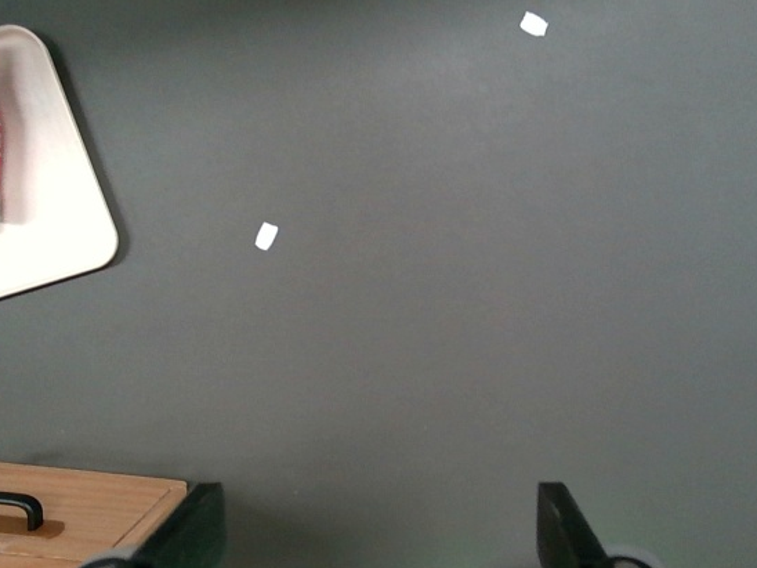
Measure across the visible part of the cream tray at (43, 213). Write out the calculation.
Actual size ≈ 26.8 cm
Edges: (38, 39), (38, 285)
Apparent size = 285 - 39 = 246 px
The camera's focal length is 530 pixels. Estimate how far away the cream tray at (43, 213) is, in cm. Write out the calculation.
Distance = focal length · actual size / apparent size = 530 · 26.8 / 246 = 57.7 cm
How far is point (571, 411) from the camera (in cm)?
64.4
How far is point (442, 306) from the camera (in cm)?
62.3
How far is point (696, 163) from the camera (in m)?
0.608
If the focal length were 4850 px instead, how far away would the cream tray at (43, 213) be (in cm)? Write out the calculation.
Distance = focal length · actual size / apparent size = 4850 · 26.8 / 246 = 528.4 cm
